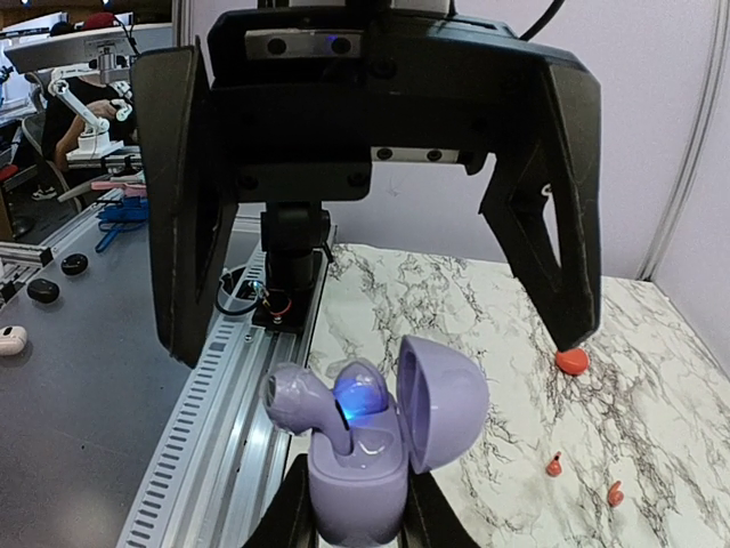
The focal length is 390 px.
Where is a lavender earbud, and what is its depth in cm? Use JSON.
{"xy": [292, 397], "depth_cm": 7.7}
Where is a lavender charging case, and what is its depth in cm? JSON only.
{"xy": [356, 484], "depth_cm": 6.3}
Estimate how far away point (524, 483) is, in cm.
32.3
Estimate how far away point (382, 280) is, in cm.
61.2
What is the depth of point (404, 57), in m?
0.098
